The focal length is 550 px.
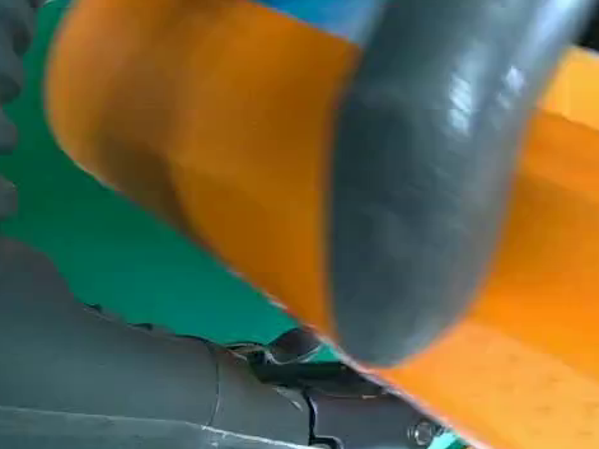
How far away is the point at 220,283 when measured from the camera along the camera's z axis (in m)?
0.249

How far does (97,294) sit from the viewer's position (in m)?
0.228

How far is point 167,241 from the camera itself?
232 mm

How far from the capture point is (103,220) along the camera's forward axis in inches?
8.61

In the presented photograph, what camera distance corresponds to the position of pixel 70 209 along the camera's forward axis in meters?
0.213
